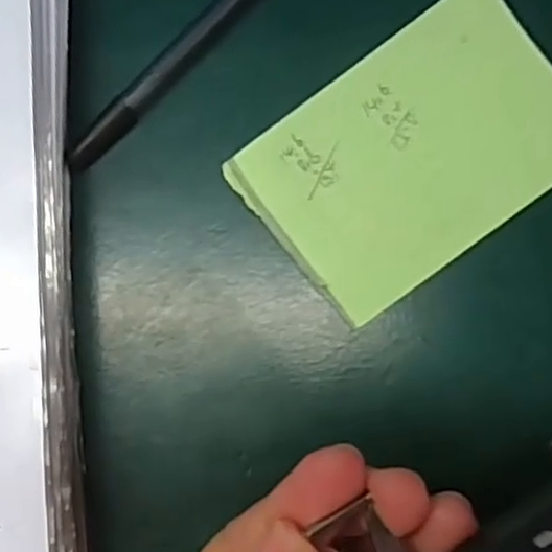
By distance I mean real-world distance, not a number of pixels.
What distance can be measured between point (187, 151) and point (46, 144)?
0.158 ft

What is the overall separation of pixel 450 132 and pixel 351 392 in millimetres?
86

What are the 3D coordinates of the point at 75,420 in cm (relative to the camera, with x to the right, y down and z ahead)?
(-6.0, 4.3, 21.1)

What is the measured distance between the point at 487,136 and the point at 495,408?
8.3 centimetres

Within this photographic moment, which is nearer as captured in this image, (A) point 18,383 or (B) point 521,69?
(A) point 18,383

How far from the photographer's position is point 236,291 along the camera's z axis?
230mm

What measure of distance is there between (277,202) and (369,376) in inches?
2.39

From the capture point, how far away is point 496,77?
237 millimetres

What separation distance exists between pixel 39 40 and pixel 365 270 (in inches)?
4.61

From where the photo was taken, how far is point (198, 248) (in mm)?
231

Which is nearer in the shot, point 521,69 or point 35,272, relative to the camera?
point 35,272

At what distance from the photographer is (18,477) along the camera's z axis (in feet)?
0.606

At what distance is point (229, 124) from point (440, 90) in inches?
2.60

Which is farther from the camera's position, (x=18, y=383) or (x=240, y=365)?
(x=240, y=365)

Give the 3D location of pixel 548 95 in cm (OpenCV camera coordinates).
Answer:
(8.2, -5.4, 23.7)

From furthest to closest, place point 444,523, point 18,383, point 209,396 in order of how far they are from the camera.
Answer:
point 209,396, point 18,383, point 444,523

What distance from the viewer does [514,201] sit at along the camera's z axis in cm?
23.3

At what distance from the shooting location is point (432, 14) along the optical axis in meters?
0.238

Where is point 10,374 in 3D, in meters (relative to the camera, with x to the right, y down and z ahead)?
(-0.071, 0.026, 0.189)

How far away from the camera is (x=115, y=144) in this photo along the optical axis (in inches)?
9.28

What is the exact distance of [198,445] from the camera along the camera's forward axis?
0.223m

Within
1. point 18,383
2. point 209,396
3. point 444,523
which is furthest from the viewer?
point 209,396

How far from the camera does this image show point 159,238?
0.758ft
